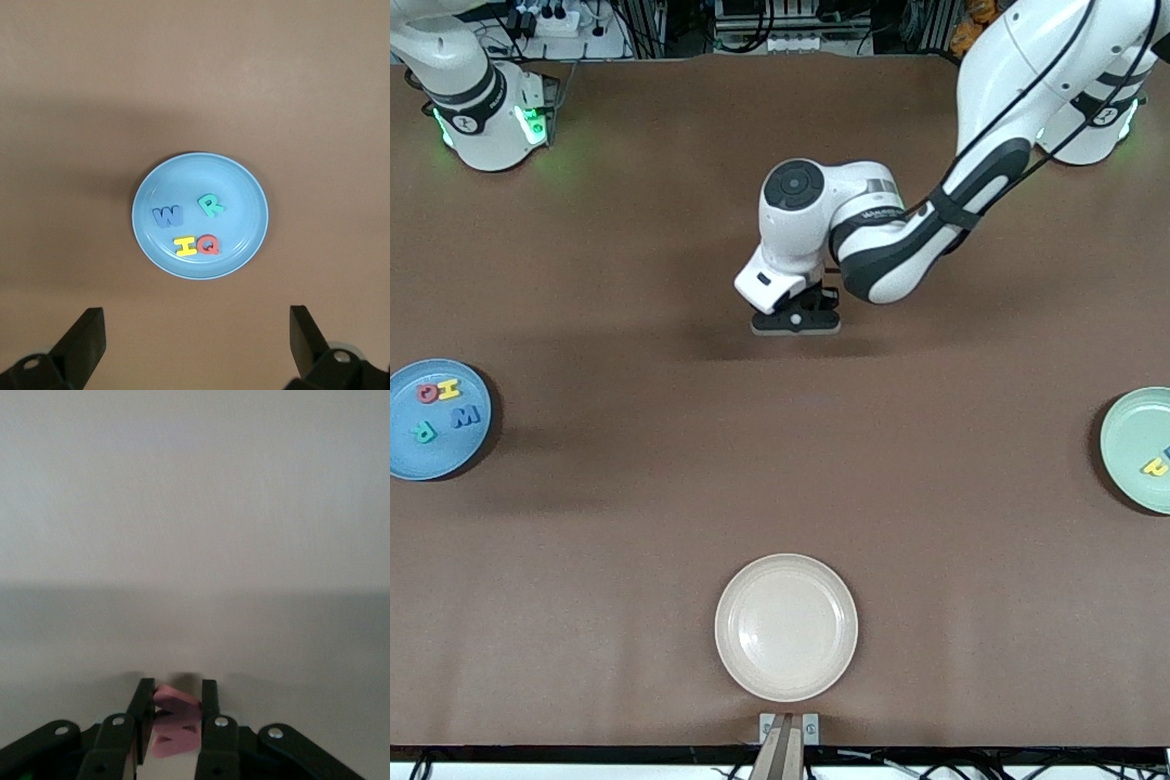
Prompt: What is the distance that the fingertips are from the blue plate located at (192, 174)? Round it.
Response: roughly 31 centimeters

